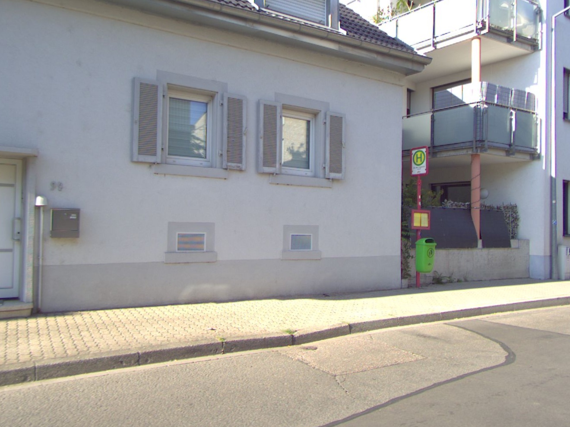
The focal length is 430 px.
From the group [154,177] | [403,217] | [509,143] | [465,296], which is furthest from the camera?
[509,143]

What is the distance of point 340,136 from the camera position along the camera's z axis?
856 centimetres

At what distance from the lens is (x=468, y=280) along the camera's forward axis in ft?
32.0

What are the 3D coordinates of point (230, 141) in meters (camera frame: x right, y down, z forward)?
(-0.94, -1.18, 7.23)

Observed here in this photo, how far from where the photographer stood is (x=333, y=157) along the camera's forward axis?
27.8 feet

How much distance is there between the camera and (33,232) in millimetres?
5672

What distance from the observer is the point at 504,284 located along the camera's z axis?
9.44 meters

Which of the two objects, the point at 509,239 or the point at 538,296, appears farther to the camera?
the point at 509,239

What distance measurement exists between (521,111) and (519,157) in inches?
49.5

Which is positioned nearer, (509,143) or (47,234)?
(47,234)

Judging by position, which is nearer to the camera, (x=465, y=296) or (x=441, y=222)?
(x=465, y=296)

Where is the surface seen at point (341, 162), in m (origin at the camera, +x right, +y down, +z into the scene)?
(1.11, -0.99, 8.72)

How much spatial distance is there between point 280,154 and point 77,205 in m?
3.73

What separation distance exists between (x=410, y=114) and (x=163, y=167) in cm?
837

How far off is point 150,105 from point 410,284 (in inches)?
233

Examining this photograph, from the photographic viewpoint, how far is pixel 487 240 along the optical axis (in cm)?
1184

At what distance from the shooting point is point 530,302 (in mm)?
8074

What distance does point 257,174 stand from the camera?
24.9 ft

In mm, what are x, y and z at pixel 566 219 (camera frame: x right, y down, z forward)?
(8303, 180, 13490)

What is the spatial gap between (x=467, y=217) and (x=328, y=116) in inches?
209

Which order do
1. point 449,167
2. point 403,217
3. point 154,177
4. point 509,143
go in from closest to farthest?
1. point 154,177
2. point 403,217
3. point 509,143
4. point 449,167

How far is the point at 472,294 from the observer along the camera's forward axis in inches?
315

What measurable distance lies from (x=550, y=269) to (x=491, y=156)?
3441mm
